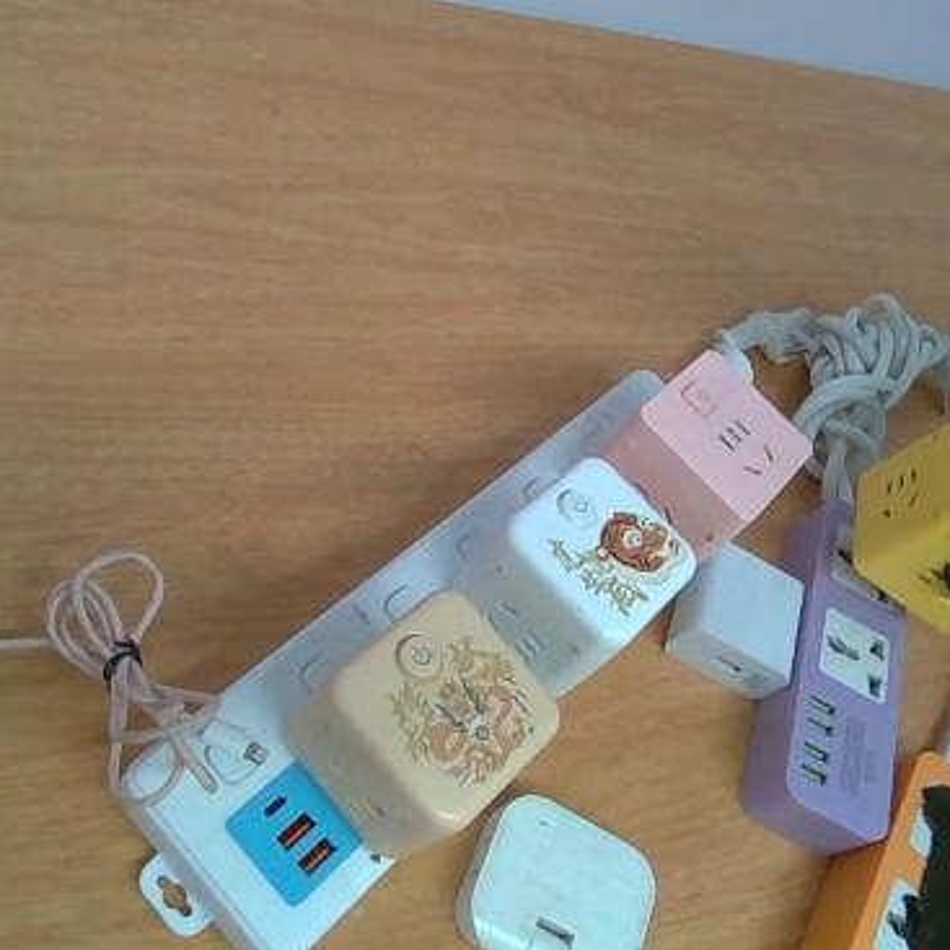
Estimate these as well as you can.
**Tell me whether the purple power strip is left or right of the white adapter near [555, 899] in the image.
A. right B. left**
A. right

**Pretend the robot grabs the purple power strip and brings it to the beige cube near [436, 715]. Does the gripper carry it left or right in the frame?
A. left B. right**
A. left

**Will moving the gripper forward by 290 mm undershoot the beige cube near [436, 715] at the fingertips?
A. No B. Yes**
A. No

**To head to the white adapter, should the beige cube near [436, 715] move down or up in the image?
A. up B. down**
B. down

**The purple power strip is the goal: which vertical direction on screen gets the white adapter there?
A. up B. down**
A. up

